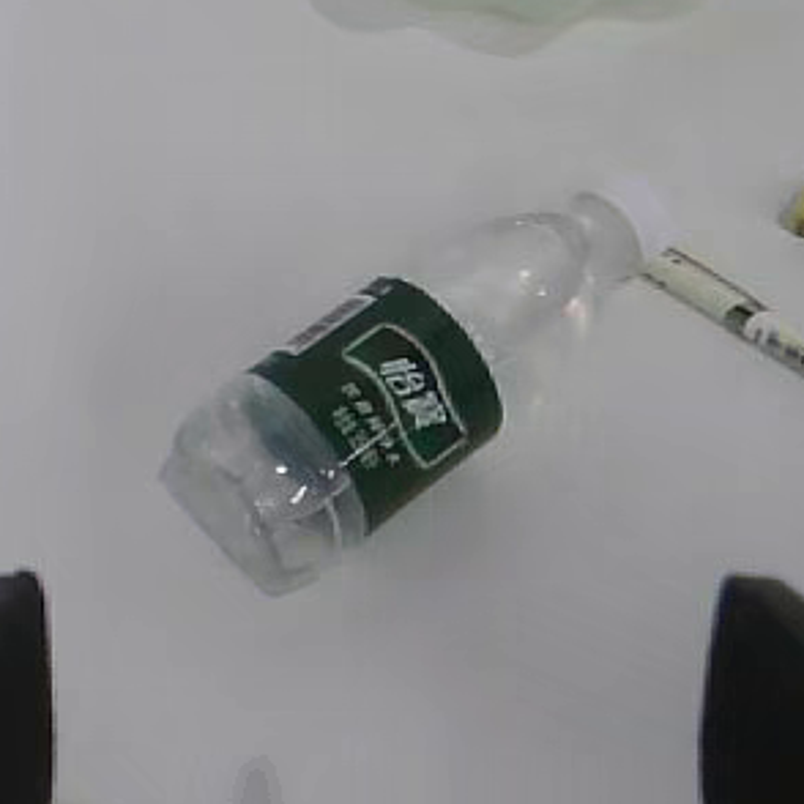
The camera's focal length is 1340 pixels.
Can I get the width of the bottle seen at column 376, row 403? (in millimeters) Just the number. 56
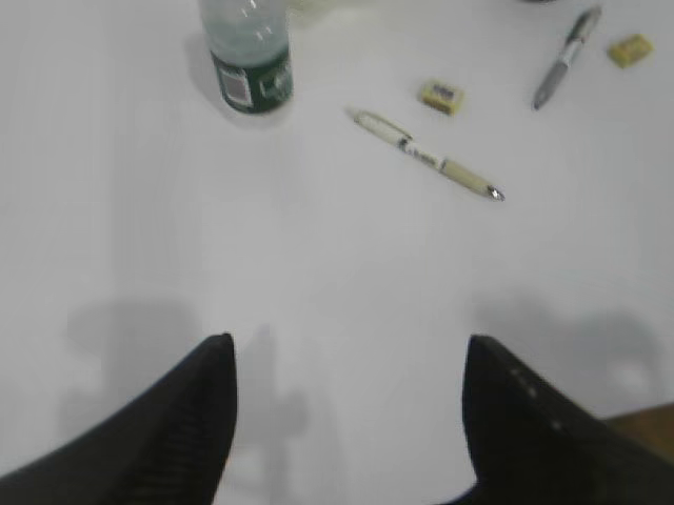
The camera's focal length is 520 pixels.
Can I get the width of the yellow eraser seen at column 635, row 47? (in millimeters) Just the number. 23
